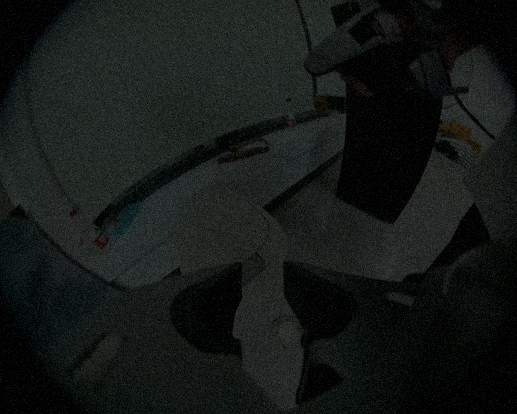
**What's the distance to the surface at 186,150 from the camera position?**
50.8 cm.

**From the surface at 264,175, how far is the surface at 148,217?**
55.7 cm.

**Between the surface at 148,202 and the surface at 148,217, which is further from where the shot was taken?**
The surface at 148,202.

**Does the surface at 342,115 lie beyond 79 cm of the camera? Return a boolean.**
True

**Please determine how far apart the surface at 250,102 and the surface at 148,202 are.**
75.8 cm.

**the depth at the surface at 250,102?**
56.6 cm.

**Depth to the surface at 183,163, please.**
60.2 cm.

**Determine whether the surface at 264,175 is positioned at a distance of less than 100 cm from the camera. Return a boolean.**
True

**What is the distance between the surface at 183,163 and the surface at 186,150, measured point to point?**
12.5 cm.

